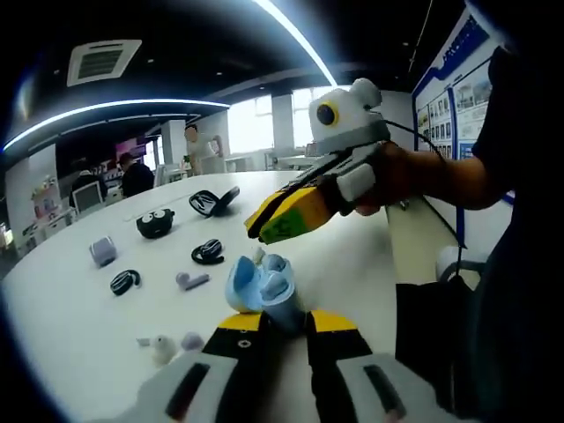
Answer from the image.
1. Which one's further back, the spot at 362,310 or the spot at 233,75?
A) the spot at 233,75 B) the spot at 362,310
A)
2. Hey, which is nearer the camera, the spot at 372,320 or the spot at 256,166?
A) the spot at 256,166 B) the spot at 372,320
B)
3. Between the spot at 256,173 and the spot at 387,314, which is at greater depth?
A) the spot at 256,173 B) the spot at 387,314
A)
4. Tell me the distance from the viewpoint to the spot at 174,156.
A) 497.1 centimeters B) 2096.1 centimeters C) 1020.8 centimeters D) 242.1 centimeters
A)
